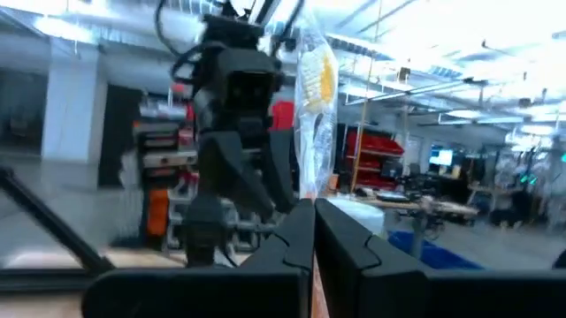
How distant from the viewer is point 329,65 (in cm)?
12.2

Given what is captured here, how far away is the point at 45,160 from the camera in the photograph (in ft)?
13.54

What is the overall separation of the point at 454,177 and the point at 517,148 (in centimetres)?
123.5

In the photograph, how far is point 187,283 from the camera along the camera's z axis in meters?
0.04

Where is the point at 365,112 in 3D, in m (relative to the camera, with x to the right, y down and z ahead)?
(1.430, -0.848, 5.050)

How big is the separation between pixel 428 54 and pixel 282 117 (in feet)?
10.31

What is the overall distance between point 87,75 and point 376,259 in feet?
17.42

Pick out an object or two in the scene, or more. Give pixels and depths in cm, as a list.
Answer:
- wrapped orange toothbrush (316, 97): 12.2 cm

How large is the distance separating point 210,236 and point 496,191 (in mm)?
5890

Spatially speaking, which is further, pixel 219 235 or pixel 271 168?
pixel 219 235

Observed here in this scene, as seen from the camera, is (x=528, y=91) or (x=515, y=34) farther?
(x=528, y=91)

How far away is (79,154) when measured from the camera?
428.4 cm

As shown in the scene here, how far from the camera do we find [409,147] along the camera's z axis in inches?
202.31

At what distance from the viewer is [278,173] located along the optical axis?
0.23 m

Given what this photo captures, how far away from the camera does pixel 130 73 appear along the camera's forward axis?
4396 millimetres

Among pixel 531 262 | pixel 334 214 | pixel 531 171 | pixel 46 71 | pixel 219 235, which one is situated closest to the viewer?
pixel 334 214

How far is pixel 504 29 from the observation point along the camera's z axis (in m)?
3.58

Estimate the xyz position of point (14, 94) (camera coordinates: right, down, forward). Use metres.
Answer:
(-3.806, -0.925, 3.995)
